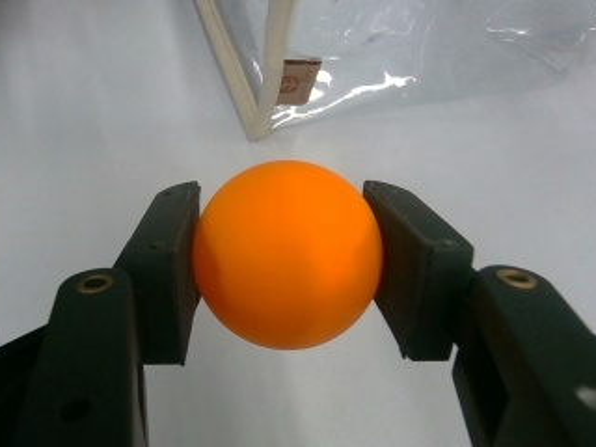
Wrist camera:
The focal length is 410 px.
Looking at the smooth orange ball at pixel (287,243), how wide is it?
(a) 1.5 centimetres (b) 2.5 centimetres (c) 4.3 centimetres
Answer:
(c)
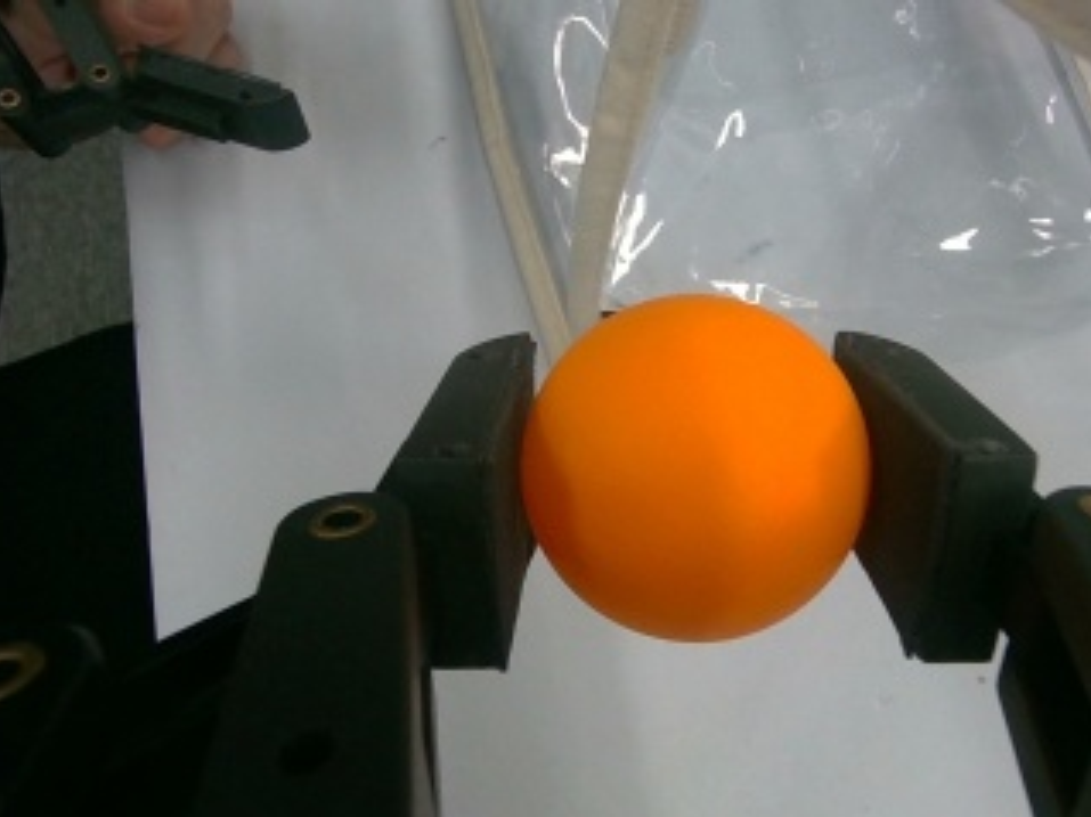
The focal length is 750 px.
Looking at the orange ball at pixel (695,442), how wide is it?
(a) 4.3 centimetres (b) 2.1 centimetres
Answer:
(a)
